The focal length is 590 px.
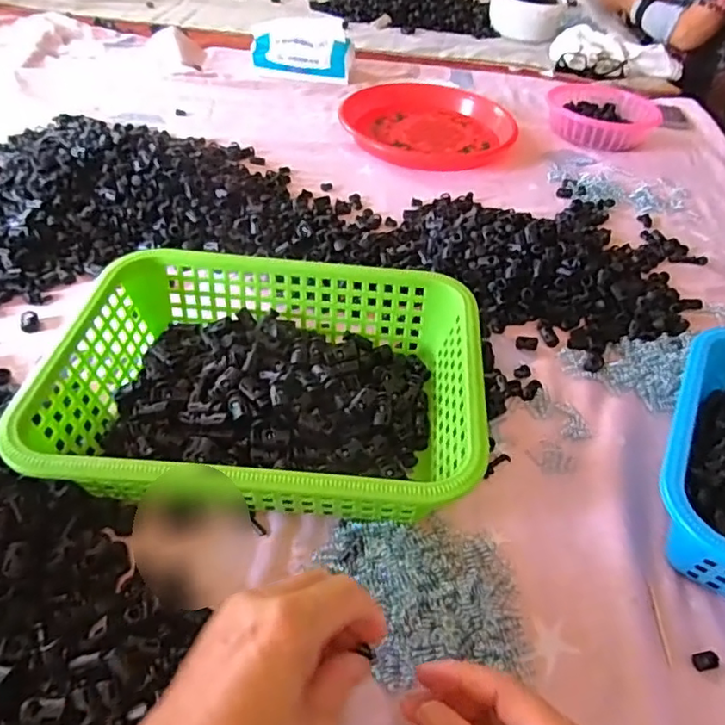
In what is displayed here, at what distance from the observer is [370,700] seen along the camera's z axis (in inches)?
13.47

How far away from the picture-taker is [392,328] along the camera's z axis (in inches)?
20.33

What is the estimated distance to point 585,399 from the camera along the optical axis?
503mm

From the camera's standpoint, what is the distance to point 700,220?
0.733 metres

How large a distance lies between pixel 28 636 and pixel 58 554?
5.1 centimetres

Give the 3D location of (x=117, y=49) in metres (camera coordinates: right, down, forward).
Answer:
(-0.416, -0.535, 0.999)

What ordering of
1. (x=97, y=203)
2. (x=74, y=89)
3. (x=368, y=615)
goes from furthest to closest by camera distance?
(x=74, y=89), (x=97, y=203), (x=368, y=615)

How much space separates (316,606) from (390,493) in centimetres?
9.5

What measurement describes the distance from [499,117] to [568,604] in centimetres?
69.8

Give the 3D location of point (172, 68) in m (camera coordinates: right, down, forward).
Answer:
(-0.306, -0.476, 0.945)

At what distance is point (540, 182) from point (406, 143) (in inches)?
7.76

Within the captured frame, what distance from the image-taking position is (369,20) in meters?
1.194

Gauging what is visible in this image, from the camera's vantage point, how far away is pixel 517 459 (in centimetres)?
46.2

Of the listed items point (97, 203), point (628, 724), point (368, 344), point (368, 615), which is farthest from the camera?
point (97, 203)

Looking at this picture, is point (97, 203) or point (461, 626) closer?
point (461, 626)

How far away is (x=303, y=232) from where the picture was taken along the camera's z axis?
614mm

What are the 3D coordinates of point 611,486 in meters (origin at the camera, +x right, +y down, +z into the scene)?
(0.188, 0.093, 0.441)

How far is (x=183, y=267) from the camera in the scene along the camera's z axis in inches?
19.78

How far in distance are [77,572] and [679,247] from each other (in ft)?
2.249

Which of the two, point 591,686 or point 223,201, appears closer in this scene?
point 591,686

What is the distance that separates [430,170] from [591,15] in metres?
1.017

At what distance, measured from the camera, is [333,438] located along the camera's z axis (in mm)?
425

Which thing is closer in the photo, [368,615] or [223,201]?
[368,615]
